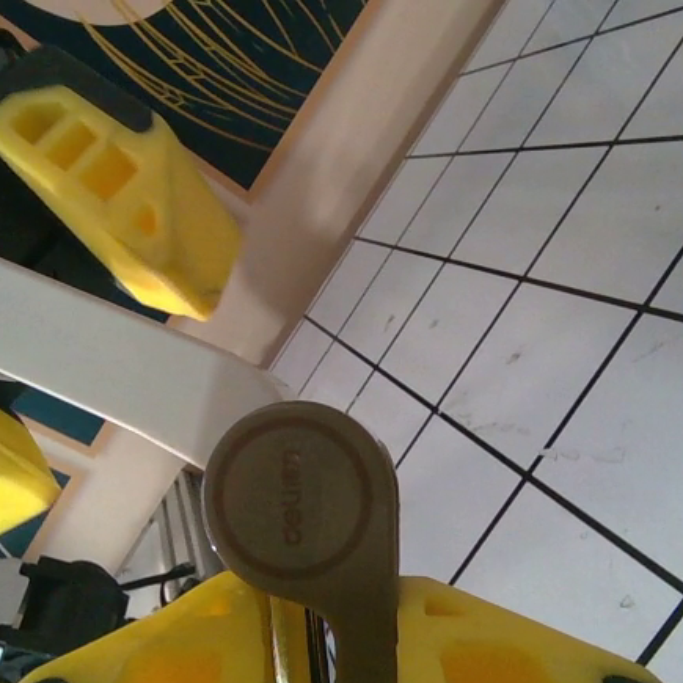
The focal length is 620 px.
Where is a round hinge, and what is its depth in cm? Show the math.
Pixel: (299, 503)
Edge pixels: (239, 577), (399, 577)
Apparent span = 399 - 239 = 160 px
Actual span ≈ 2.0 cm
Distance = focal length * actual span / apparent span = 620 * 2.0 / 160 = 7.8 cm
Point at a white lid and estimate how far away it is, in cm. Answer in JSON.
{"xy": [84, 354], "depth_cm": 10.1}
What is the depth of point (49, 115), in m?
0.127
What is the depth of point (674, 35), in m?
0.386
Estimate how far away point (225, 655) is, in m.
0.069
